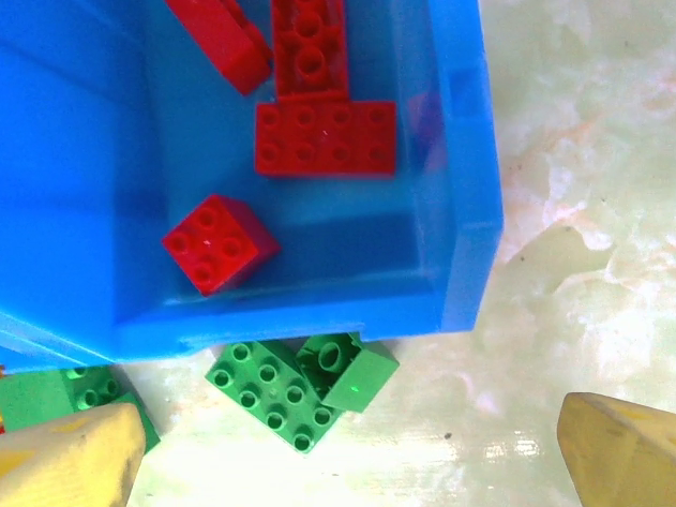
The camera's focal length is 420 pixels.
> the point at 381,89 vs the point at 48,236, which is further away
point at 381,89
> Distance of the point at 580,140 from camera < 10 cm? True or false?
False
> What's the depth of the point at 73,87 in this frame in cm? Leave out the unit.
16.2
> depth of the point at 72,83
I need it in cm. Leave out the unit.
16.1
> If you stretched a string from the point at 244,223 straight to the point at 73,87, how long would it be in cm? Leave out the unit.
8.3
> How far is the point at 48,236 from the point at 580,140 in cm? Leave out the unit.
22.5
